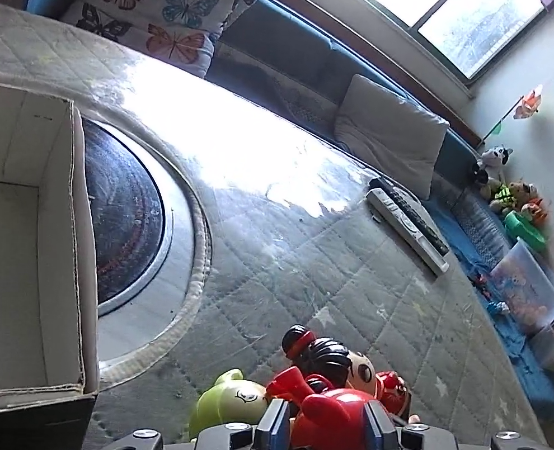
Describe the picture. A tilted view of a grey quilted table with an open box, some colourful toys and remote controls on it, next to a blue sofa with cushions under a window.
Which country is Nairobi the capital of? Kenya
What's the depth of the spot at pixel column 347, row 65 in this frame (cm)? 187.5 cm
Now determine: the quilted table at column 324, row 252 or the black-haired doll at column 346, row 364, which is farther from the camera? the quilted table
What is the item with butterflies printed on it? It is a cushion on the sofa.
